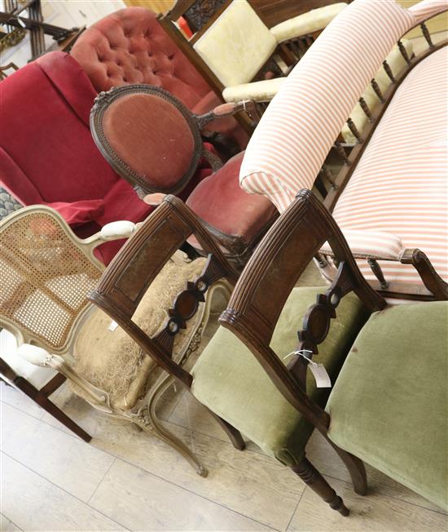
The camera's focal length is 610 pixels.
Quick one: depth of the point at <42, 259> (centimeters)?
188.6
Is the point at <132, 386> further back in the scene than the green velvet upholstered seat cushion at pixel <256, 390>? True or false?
True.
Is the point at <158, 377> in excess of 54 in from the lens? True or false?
True.
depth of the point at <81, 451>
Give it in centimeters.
217.4
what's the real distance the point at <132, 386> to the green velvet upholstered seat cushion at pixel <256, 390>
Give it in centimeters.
42.1
